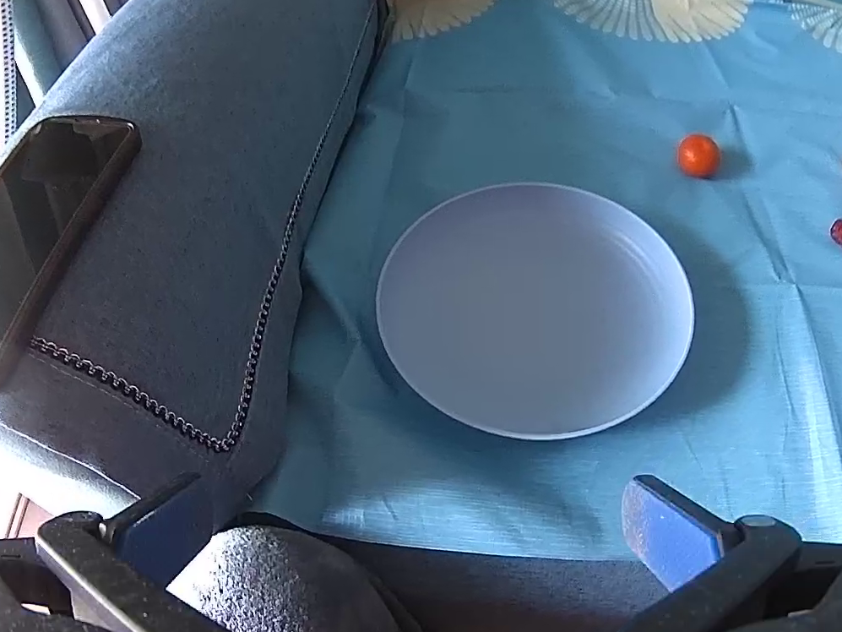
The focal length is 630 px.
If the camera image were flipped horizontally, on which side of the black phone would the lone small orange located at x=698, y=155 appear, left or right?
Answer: left
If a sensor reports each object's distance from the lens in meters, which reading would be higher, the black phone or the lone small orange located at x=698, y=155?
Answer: the lone small orange
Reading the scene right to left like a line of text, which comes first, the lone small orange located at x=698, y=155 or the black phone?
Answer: the lone small orange
